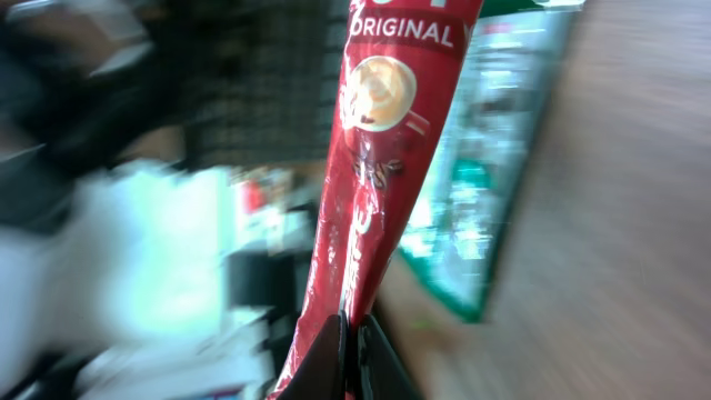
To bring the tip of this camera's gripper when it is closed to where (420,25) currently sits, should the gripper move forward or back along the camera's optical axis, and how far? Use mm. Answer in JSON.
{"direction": "back", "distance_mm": 24}

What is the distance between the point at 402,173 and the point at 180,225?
9.792 feet

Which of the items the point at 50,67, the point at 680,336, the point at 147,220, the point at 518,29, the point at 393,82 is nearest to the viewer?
the point at 393,82

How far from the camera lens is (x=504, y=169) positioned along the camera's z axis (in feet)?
0.897

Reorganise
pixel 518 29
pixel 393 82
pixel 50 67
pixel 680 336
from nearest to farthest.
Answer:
pixel 393 82, pixel 680 336, pixel 518 29, pixel 50 67

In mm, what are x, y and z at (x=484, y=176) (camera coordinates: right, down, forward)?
(106, -18, 288)

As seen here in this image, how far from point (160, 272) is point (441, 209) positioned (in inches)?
119.68

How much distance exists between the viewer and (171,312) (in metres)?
3.025

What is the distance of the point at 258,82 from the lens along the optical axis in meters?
0.463

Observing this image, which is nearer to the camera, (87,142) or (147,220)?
(87,142)

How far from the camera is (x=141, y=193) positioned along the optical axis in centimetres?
254.8

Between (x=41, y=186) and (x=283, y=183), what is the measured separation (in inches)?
82.33

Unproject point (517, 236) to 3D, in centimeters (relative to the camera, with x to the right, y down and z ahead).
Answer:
(12.6, 2.8, 27.5)

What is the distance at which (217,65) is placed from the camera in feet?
1.390

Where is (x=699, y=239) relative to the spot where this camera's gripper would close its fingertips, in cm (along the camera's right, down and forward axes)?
(16.3, -1.6, 7.3)

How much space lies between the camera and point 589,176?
219mm

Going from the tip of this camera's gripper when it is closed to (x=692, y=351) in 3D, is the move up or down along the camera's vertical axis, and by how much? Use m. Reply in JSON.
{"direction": "down", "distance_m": 0.038}

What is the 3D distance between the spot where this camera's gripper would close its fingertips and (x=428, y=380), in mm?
358

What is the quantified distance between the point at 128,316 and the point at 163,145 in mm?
3098

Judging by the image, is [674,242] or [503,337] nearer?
[674,242]

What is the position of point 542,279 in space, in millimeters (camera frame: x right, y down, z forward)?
(134, 57, 253)

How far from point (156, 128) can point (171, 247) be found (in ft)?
9.145

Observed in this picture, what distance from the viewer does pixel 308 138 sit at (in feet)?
1.760

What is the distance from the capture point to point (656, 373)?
185 mm

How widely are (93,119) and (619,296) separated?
39.0 cm

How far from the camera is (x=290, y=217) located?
2599 millimetres

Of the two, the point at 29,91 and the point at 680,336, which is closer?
the point at 680,336
